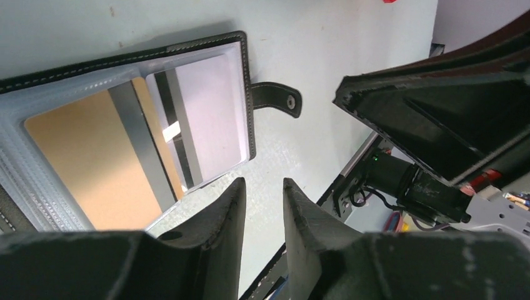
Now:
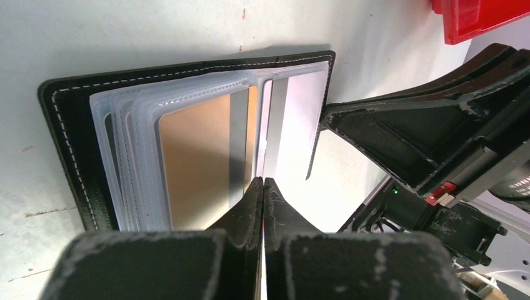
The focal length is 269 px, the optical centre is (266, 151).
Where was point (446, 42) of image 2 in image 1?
[384, 1]
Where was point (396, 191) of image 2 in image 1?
[376, 158]
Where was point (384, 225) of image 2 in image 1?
[367, 193]
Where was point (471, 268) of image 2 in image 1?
[450, 224]
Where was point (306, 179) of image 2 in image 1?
[251, 158]
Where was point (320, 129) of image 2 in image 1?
[253, 108]
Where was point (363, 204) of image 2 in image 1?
[341, 175]
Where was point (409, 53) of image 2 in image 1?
[350, 18]
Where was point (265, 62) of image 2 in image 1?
[154, 53]
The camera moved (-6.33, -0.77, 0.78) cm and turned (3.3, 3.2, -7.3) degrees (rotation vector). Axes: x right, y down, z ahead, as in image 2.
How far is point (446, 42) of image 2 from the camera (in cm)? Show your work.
Same point in image 1: (384, 1)
Lens distortion: small
With the camera's turn undone = (384, 1) rotated by (-3.3, -3.2, 7.3) degrees = (380, 38)
Shift in x = 380 - 446 = -66 px
Pixels from centre = 380 - 266 = 114 px
Depth = (focal length * move right - pixels from centre * move ahead) / shift = (269 * (-6.33) - 114 * 0.78) / (-66) = (-1702.77 - 88.92) / (-66) = -1791.69 / (-66) = 27.1 cm
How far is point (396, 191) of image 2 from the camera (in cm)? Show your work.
Same point in image 1: (376, 158)
Lens distortion: small
With the camera's turn undone = (376, 158) rotated by (-3.3, -3.2, 7.3) degrees = (357, 186)
Shift in x = 357 - 396 = -39 px
Pixels from centre = 357 - 266 = 91 px
Depth = (focal length * move right - pixels from centre * move ahead) / shift = (269 * (-6.33) - 91 * 0.78) / (-39) = (-1702.77 - 70.98) / (-39) = -1773.75 / (-39) = 45.5 cm
